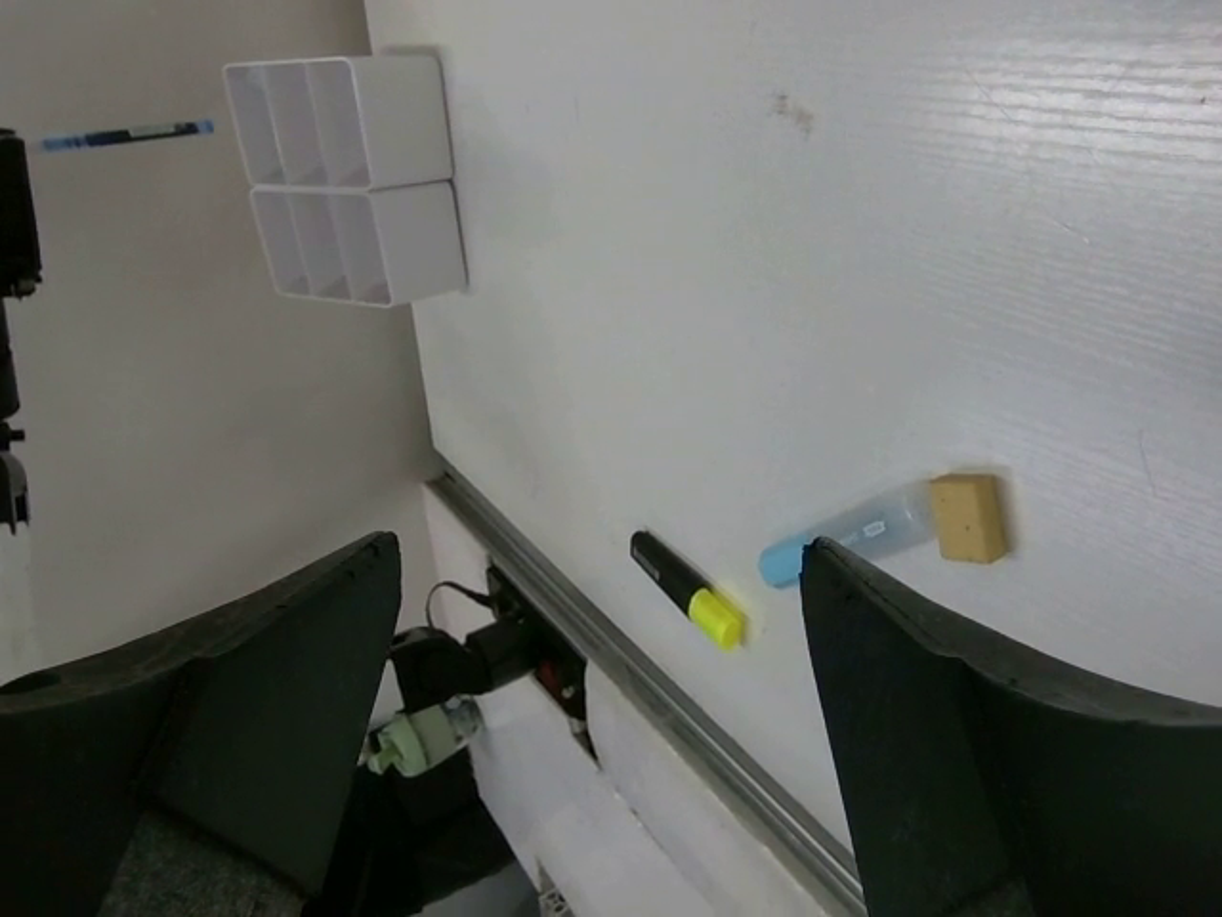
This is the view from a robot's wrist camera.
<question>What's the end-to-end length of the small tan block, in centimetres? Leave out the unit.</question>
<answer>3.5</answer>
